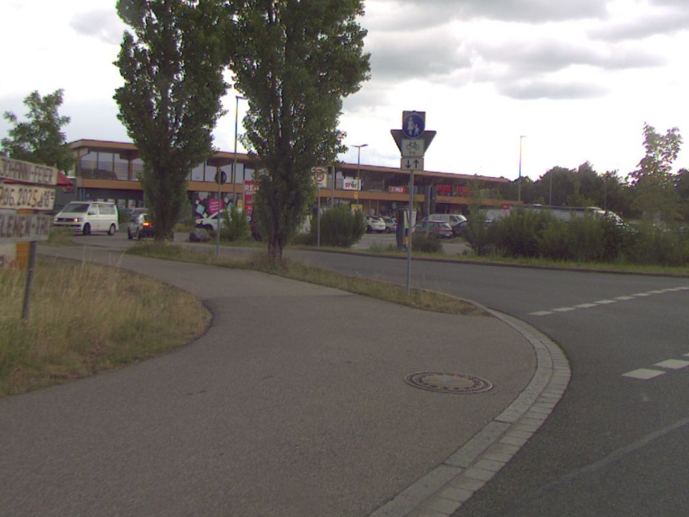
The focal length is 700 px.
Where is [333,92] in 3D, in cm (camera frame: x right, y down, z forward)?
(-28, -399, 1736)

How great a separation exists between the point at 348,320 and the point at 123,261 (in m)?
10.0

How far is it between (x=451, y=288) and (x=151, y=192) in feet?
40.2

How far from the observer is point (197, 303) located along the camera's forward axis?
35.0 feet

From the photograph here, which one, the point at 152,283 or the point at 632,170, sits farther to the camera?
the point at 632,170

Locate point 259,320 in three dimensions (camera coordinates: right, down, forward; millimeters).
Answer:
(-1128, 775, 9188)

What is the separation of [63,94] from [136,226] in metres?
7.21

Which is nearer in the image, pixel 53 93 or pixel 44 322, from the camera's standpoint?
pixel 44 322

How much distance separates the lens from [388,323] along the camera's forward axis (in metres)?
9.38

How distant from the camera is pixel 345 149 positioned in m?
17.6

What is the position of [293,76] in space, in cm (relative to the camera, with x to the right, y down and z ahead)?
(-122, -417, 1646)

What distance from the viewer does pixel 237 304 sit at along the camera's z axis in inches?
412

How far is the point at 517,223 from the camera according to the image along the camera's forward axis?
2829 centimetres

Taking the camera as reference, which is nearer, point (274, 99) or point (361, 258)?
point (274, 99)

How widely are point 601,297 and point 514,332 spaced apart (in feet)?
14.8

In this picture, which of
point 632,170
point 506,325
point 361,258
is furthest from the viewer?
point 632,170

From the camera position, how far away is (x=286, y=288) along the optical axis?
12.7 m

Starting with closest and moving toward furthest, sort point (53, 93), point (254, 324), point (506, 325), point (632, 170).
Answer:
point (254, 324) < point (506, 325) < point (632, 170) < point (53, 93)

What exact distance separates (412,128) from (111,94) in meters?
14.1

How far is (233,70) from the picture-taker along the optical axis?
16.7 m

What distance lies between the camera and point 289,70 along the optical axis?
16.5 meters

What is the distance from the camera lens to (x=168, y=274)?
47.2ft

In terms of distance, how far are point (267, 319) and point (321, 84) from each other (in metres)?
9.38
